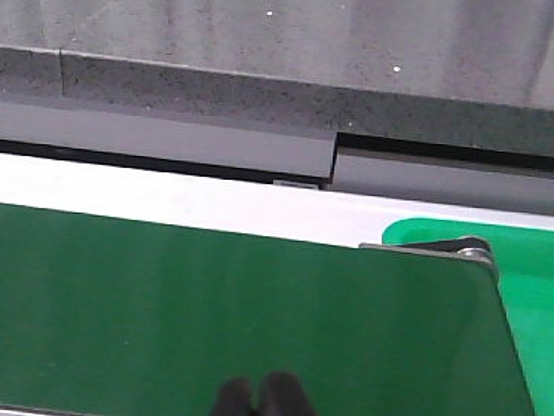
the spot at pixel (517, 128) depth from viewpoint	0.581 m.
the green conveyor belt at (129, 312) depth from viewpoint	0.355 m.
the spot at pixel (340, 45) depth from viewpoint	0.654 m.
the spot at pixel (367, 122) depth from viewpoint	0.585 m.
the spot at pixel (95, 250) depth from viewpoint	0.396 m.
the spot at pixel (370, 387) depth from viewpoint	0.328 m.
